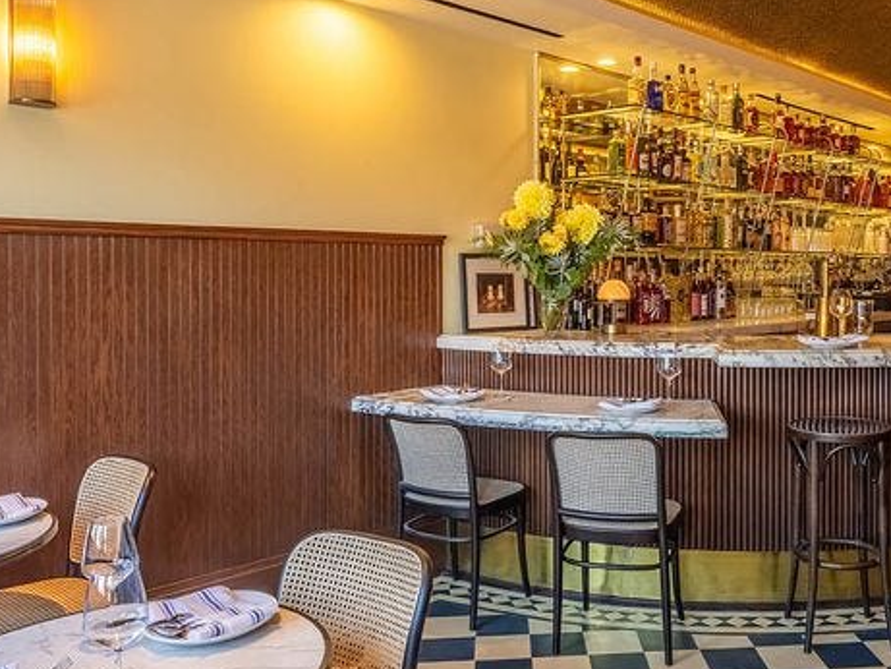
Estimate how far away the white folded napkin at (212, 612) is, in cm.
204.7
